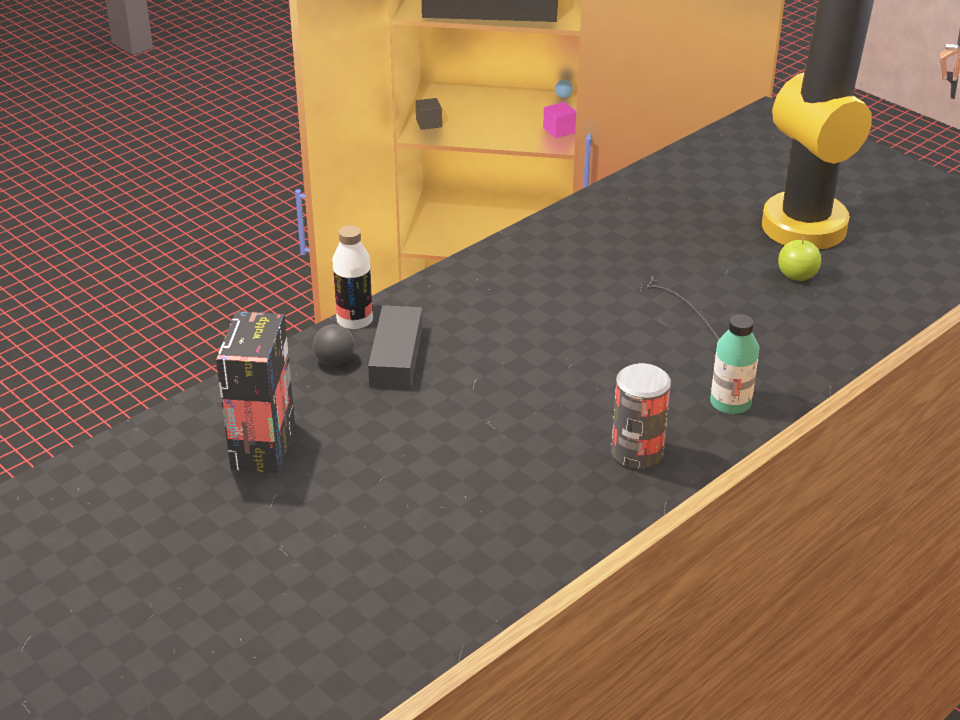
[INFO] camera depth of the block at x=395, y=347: 6.5ft
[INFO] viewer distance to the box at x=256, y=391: 5.8ft
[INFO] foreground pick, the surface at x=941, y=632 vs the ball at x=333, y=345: the ball at x=333, y=345
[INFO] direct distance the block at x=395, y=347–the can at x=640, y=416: 1.2ft
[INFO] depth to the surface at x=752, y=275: 7.2ft
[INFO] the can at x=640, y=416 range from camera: 5.9ft
